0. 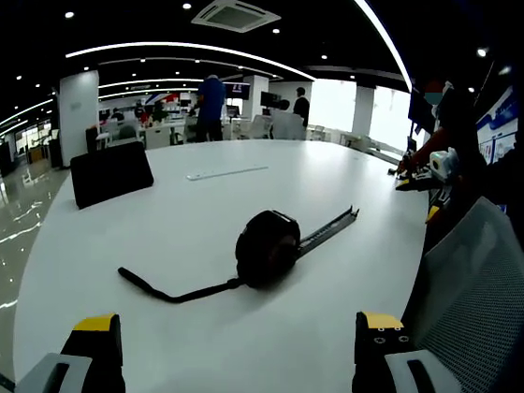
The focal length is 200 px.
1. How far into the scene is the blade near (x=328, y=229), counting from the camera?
About 0.37 metres.
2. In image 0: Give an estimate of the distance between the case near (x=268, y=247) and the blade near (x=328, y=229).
About 0.20 metres.
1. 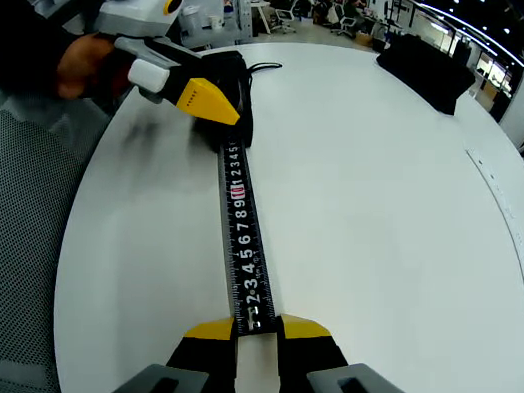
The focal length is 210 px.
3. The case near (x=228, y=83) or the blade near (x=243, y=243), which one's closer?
The blade.
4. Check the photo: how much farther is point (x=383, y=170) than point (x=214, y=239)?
About 0.04 metres.
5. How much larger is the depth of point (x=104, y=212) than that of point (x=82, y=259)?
About 0.03 metres.
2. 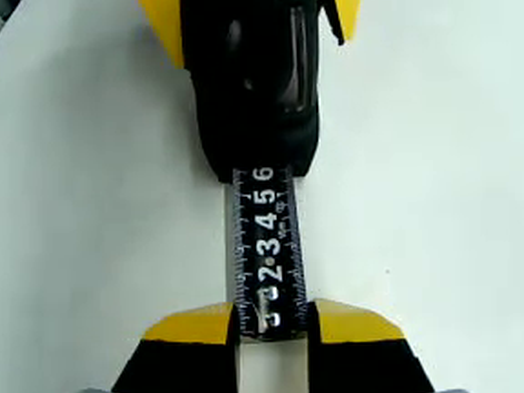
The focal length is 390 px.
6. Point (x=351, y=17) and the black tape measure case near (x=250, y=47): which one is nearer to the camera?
The black tape measure case near (x=250, y=47).
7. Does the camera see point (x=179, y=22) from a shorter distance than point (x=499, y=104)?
Yep.
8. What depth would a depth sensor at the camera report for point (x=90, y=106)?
About 0.18 metres.
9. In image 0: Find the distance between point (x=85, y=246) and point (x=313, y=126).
About 6.50 metres.
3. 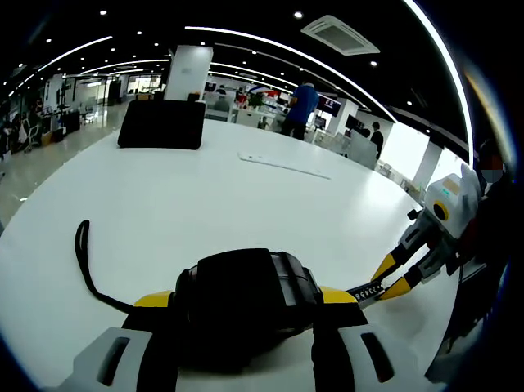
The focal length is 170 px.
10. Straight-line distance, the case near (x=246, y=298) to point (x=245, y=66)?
About 7.15 metres.
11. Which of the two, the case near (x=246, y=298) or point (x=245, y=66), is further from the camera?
Point (x=245, y=66).
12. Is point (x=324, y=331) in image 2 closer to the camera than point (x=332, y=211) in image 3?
Yep.
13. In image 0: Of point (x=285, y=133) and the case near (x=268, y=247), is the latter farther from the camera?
Nope.
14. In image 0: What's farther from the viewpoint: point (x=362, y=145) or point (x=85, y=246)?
Point (x=362, y=145).
